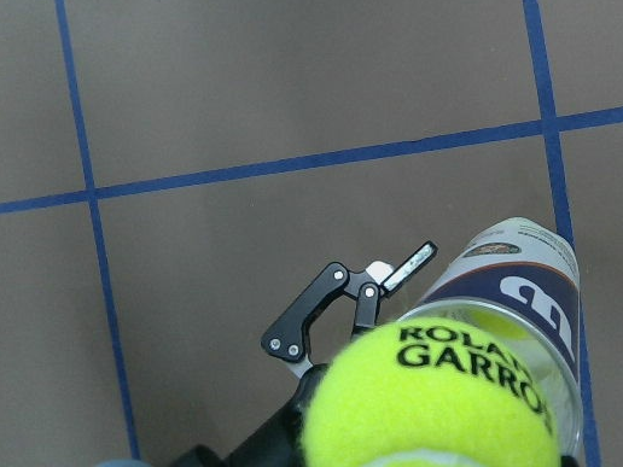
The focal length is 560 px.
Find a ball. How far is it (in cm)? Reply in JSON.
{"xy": [426, 391], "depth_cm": 13.1}
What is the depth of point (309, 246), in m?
0.440
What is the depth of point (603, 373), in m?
0.378
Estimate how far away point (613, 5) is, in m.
0.357
